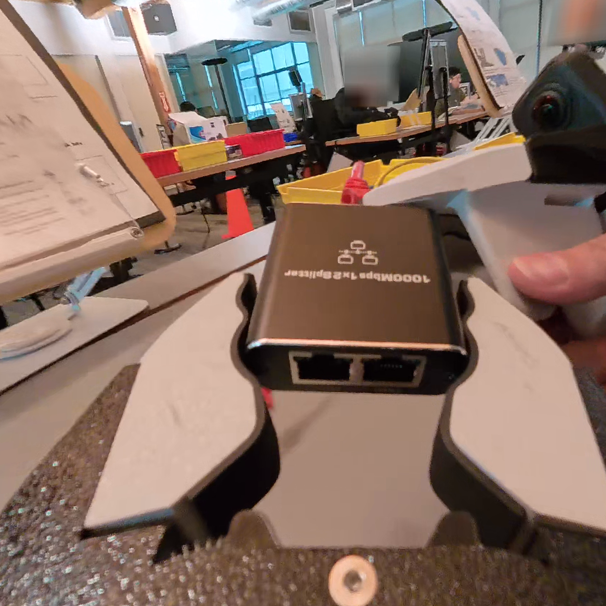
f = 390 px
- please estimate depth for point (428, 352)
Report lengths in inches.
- 3.6in
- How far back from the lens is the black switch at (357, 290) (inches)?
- 4.1in
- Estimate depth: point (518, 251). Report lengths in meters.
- 0.120m
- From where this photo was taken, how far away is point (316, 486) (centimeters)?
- 22.2cm
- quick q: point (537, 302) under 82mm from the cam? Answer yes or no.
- No
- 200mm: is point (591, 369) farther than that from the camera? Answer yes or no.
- No
